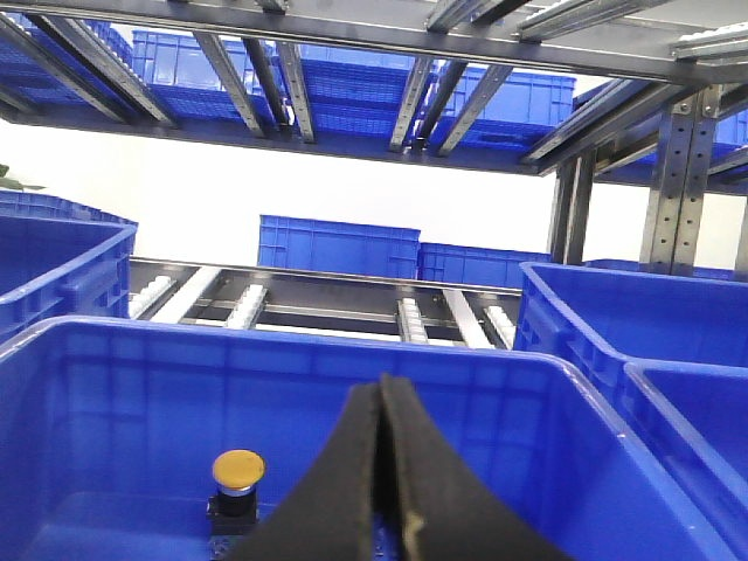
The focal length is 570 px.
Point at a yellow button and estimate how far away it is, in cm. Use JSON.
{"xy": [237, 468], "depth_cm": 41.6}
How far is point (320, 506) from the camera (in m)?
0.073
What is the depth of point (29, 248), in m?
0.702
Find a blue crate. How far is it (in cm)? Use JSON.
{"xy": [442, 263], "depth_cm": 141.2}
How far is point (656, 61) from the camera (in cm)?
87.7
